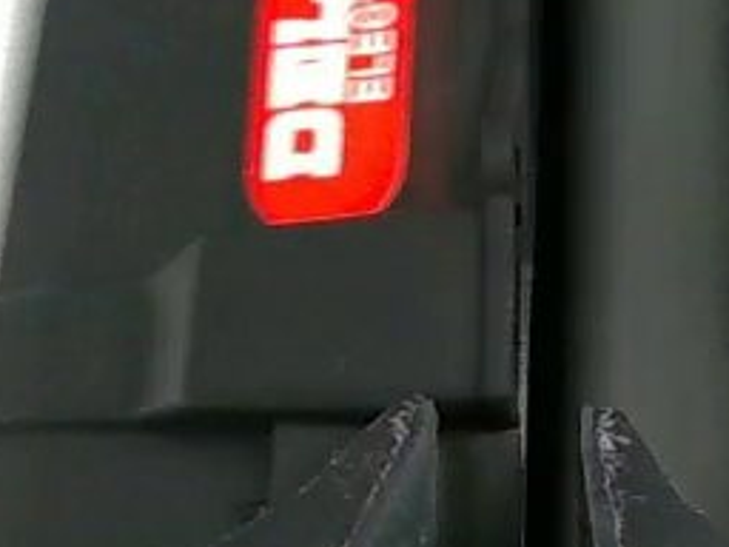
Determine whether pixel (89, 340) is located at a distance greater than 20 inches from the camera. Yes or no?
No.
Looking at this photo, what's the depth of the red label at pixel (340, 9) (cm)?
21.7 centimeters.
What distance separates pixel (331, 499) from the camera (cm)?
10.8 centimeters.
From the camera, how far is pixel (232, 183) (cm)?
21.4 centimeters.
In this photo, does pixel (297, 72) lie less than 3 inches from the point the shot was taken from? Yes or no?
No.
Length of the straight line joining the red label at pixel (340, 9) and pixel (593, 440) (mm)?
119 millimeters.
